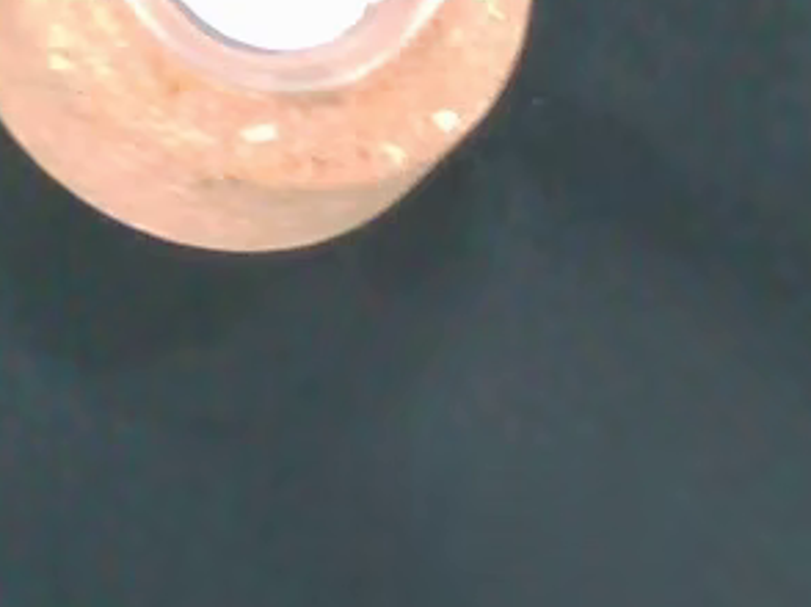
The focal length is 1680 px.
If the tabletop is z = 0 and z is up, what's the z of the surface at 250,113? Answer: ~29 mm
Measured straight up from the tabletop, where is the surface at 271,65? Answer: ~30 mm
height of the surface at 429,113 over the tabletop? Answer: ~29 mm
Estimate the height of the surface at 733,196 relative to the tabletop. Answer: ~0 mm
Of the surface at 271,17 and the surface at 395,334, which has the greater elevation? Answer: the surface at 271,17
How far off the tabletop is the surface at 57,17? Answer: ~28 mm
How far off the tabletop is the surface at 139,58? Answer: ~29 mm
